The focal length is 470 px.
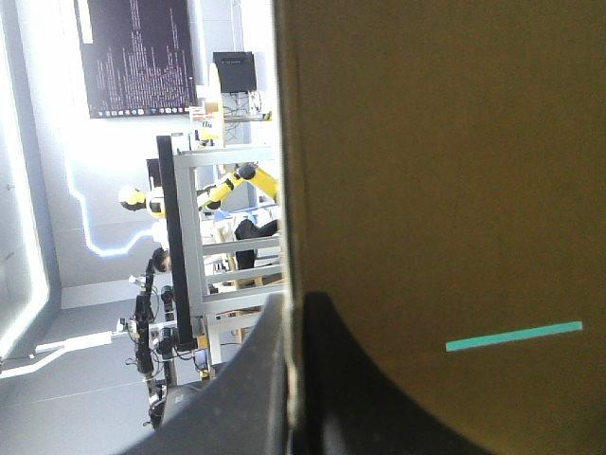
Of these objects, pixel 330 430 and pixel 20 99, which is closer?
pixel 330 430

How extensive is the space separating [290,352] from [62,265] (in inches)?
202.21

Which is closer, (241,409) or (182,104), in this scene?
(241,409)

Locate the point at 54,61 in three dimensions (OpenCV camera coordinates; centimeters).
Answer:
(-225.9, -132.1, 437.0)

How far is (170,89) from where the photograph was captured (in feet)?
14.87

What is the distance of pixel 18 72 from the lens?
4.25 meters

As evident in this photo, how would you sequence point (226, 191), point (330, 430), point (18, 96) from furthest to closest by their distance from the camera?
point (18, 96), point (226, 191), point (330, 430)

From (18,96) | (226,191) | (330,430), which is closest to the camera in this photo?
(330,430)

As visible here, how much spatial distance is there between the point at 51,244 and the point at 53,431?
6.772 feet

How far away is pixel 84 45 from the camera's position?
4377mm

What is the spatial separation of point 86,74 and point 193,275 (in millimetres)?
3813

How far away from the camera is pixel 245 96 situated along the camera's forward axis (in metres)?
4.26

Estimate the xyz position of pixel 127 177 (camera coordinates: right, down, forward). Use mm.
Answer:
(-1681, -258, 4604)

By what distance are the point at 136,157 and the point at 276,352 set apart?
4.80 m

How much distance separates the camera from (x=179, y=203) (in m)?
1.27

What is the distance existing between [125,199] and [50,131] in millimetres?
2199

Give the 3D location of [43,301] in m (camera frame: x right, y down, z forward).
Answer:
(-2.371, 0.907, 4.382)

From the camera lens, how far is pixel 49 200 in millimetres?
4532

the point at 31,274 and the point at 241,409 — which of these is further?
the point at 31,274

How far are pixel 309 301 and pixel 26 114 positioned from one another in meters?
4.98

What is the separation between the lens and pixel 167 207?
1.28 metres

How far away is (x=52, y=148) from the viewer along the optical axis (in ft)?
14.69

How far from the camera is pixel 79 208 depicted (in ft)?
15.02
